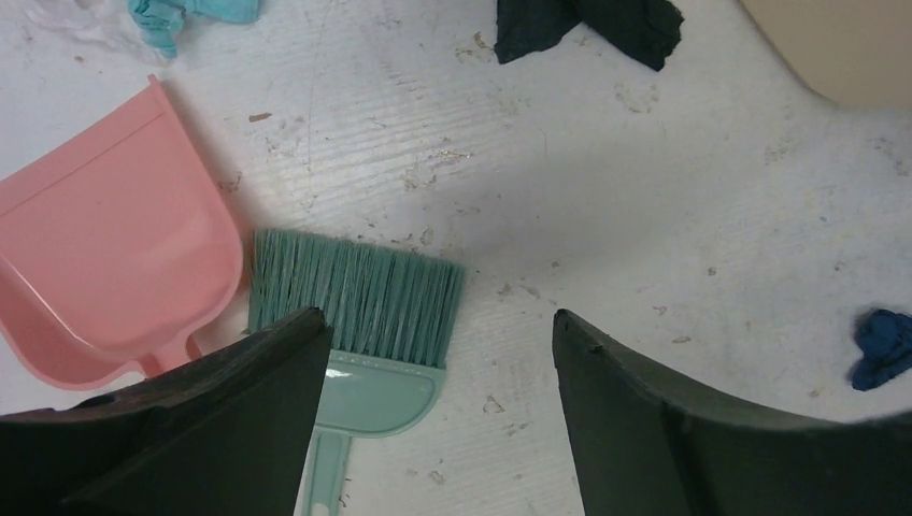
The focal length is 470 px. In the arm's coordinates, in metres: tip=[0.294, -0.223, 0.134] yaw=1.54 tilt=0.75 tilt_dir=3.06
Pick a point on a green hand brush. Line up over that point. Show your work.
Green hand brush: at (384, 292)
Going straight down, the gripper lands at: (436, 264)
Offset right in the picture ≈ -0.030 m
Offset up in the picture ≈ -0.017 m
Picture right, in the arm's axes = (cos(yaw), sin(yaw)) = (cos(1.54), sin(1.54)) = (0.031, 1.000)
Picture up, in the arm's axes = (-sin(yaw), cos(yaw)) = (-1.000, 0.031)
Move = offset right × picture right + offset up × picture up = -0.030 × (0.031, 1.000) + (-0.017) × (-1.000, 0.031) = (0.016, -0.031) m
Target = tip + move = (0.294, -0.223) + (0.016, -0.031) = (0.310, -0.254) m
Distance to move = √(0.016² + (-0.031)²) = 0.035 m
Lined up before moving (within 0.02 m)? 0.035 ≥ 0.02, so no
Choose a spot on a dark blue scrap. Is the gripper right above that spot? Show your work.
Dark blue scrap: at (884, 330)
Going straight down, the gripper lands at: (436, 264)
Offset right in the picture ≈ 0.263 m
Offset up in the picture ≈ -0.038 m
Picture right, in the arm's axes = (cos(yaw), sin(yaw)) = (cos(1.54), sin(1.54)) = (0.031, 1.000)
Picture up, in the arm's axes = (-sin(yaw), cos(yaw)) = (-1.000, 0.031)
Move = offset right × picture right + offset up × picture up = 0.263 × (0.031, 1.000) + (-0.038) × (-1.000, 0.031) = (0.046, 0.262) m
Target = tip + move = (0.294, -0.223) + (0.046, 0.262) = (0.340, 0.039) m
Distance to move = √(0.046² + 0.262²) = 0.266 m
Lined up (within 0.02 m)? 0.266 ≥ 0.02, so no
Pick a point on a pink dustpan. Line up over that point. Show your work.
Pink dustpan: at (122, 253)
Going straight down, the gripper lands at: (436, 264)
Offset right in the picture ≈ -0.180 m
Offset up in the picture ≈ 0.005 m
Picture right, in the arm's axes = (cos(yaw), sin(yaw)) = (cos(1.54), sin(1.54)) = (0.031, 1.000)
Picture up, in the arm's axes = (-sin(yaw), cos(yaw)) = (-1.000, 0.031)
Move = offset right × picture right + offset up × picture up = -0.180 × (0.031, 1.000) + 0.005 × (-1.000, 0.031) = (-0.011, -0.180) m
Target = tip + move = (0.294, -0.223) + (-0.011, -0.180) = (0.283, -0.403) m
Distance to move = √((-0.011)² + (-0.180)²) = 0.180 m
Lined up before moving (within 0.02 m)? 0.180 ≥ 0.02, so no
